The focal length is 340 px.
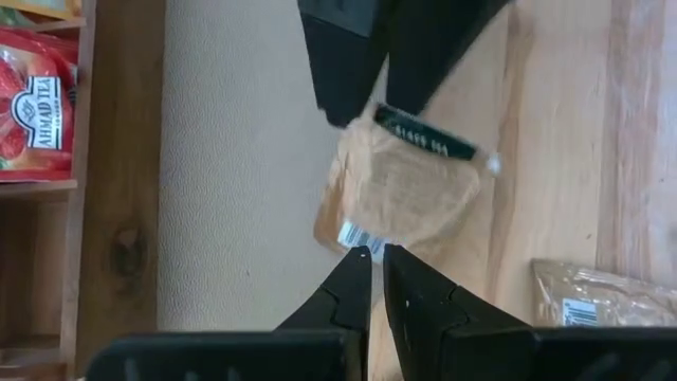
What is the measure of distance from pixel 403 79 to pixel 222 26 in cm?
12.6

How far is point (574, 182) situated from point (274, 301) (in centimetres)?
15.8

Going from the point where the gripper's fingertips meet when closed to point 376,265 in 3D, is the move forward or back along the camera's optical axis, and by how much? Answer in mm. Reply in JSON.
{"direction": "forward", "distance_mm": 61}

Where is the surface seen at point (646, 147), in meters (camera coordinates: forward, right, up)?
(0.159, 0.143, 0.022)

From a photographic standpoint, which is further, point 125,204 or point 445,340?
point 125,204

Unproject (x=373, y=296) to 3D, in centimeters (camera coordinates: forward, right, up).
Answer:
(17.0, 1.6, -5.1)

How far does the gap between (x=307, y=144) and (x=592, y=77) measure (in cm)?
14.6

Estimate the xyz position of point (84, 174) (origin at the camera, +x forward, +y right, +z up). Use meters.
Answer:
(0.147, -0.111, 0.009)

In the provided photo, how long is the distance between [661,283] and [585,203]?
4.5 cm

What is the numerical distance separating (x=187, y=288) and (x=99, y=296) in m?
0.042

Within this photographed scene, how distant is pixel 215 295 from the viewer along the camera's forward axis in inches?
7.16

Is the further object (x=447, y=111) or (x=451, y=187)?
(x=447, y=111)

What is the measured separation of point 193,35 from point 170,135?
6.2 centimetres

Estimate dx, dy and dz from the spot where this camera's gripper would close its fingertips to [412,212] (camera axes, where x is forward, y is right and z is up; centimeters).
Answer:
(3.5, 2.0, 1.1)

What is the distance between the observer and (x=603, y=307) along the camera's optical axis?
153mm

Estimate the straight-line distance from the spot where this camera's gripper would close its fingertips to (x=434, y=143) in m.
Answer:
0.057

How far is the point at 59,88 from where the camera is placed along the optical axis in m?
0.141

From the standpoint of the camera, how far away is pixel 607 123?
0.163 meters

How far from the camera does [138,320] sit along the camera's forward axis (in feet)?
0.563

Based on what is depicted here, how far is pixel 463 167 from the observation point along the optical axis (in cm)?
14.0

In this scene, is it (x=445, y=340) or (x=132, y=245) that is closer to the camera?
(x=445, y=340)

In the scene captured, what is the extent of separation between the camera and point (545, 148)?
166mm

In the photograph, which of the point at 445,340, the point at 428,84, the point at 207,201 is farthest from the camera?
the point at 207,201

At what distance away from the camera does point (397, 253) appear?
0.316 feet

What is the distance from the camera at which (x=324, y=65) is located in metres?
0.104

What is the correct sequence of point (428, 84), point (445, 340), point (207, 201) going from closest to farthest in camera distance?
point (445, 340)
point (428, 84)
point (207, 201)

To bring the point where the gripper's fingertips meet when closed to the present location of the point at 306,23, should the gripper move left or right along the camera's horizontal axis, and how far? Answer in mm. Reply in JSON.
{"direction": "left", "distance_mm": 20}
